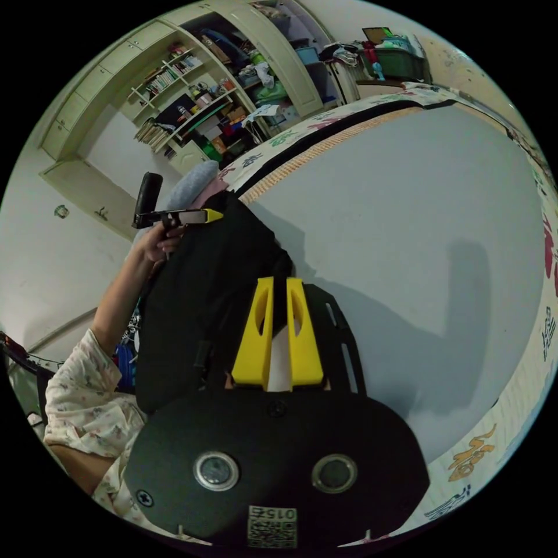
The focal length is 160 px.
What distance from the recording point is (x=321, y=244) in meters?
0.23

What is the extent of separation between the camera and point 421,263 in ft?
0.51

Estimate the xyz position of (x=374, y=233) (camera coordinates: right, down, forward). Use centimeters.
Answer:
(12.9, -6.9, 19.8)

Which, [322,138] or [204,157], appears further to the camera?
[204,157]

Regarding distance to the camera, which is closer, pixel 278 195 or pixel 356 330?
pixel 356 330

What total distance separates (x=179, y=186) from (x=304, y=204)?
1.584 ft

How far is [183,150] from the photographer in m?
1.70

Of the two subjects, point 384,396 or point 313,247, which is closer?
point 384,396

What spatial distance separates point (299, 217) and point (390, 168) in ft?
0.70

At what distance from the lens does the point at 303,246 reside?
0.24m

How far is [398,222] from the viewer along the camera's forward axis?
0.609 ft

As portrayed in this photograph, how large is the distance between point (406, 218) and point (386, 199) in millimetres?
48

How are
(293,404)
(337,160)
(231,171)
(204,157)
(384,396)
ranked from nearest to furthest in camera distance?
(293,404)
(384,396)
(337,160)
(231,171)
(204,157)

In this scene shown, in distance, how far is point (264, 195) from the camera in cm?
35.4

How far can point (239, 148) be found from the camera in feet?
7.61

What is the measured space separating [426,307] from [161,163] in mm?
3876

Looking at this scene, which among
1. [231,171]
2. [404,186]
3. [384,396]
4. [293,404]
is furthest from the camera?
[231,171]

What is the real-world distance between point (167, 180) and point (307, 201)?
3689 millimetres

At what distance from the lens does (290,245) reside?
0.25 meters

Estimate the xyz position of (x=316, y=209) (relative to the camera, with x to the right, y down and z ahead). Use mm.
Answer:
(62, -127, 261)

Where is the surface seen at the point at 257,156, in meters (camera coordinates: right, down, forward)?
(-0.094, -0.534, 0.562)

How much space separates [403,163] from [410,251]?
220 millimetres

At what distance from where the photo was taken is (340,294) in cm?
18.9
